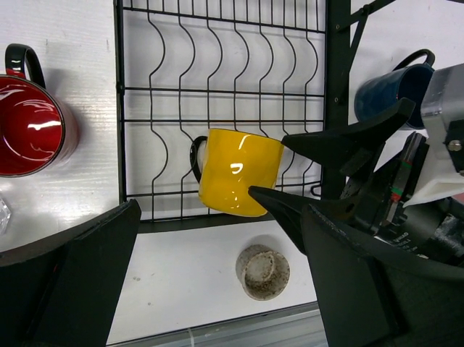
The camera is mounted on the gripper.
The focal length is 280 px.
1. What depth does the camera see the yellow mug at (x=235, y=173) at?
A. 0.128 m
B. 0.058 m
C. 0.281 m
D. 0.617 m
C
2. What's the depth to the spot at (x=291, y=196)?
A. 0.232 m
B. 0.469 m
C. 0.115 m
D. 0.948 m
A
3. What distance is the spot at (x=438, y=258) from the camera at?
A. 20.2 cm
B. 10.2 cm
A
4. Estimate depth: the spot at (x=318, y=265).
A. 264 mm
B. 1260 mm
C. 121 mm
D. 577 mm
C
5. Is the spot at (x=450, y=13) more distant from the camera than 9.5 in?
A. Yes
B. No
A
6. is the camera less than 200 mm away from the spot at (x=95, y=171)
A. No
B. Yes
A
